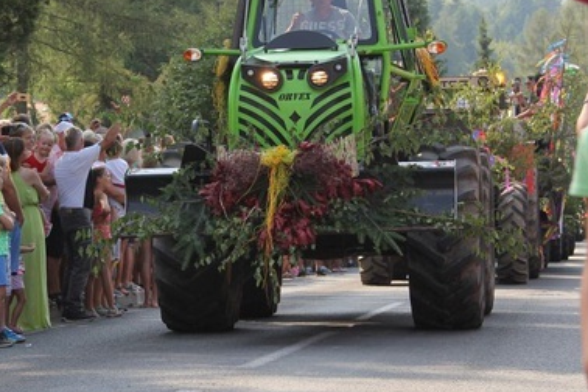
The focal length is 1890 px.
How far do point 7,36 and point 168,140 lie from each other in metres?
15.5

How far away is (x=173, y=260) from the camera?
51.3 feet

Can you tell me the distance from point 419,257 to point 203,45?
2703mm

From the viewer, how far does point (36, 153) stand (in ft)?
62.8

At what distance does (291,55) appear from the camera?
51.5ft

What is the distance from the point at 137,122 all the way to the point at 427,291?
2937 millimetres

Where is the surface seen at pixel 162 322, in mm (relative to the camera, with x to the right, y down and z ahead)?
(-1240, 1197, 17829)

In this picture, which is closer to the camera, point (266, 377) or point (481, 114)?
point (266, 377)

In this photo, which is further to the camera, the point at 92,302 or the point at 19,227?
the point at 92,302

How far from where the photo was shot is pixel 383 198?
49.9 ft

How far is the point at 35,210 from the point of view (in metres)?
17.6

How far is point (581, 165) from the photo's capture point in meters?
4.01

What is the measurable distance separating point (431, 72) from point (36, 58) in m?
27.3

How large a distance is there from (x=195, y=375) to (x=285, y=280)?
51.4 ft

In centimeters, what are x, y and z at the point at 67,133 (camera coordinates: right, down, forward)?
(-226, -63, 1877)

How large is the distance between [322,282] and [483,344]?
1293cm

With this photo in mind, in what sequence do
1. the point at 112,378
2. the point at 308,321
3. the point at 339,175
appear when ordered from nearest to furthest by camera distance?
the point at 112,378 → the point at 339,175 → the point at 308,321

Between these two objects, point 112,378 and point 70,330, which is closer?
point 112,378

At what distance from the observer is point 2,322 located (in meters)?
15.9

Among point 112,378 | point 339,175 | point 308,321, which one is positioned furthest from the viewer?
point 308,321

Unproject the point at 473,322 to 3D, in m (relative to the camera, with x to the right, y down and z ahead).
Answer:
(1.50, 1.06, 15.93)

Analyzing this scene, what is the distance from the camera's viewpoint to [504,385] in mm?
11757

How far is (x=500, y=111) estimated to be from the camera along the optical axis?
79.7ft
